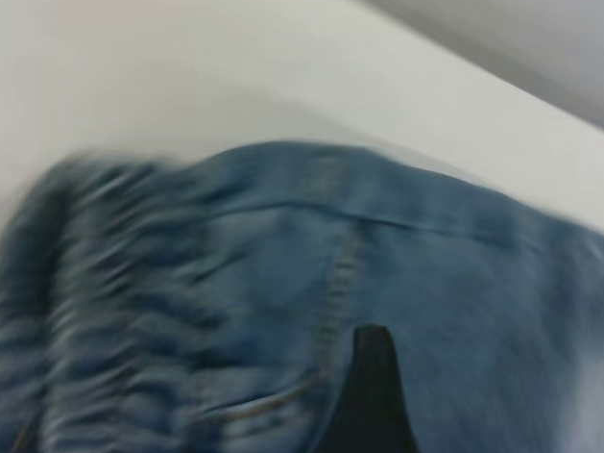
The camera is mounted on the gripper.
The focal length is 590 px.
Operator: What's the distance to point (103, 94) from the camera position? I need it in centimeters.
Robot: 27.6
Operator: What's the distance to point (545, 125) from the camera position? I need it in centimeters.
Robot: 40.1
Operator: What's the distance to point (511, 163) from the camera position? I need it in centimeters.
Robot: 37.7
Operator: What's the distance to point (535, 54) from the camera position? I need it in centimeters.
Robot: 40.8
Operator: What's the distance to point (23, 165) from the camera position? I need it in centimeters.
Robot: 25.6
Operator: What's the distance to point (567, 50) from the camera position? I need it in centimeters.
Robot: 40.2
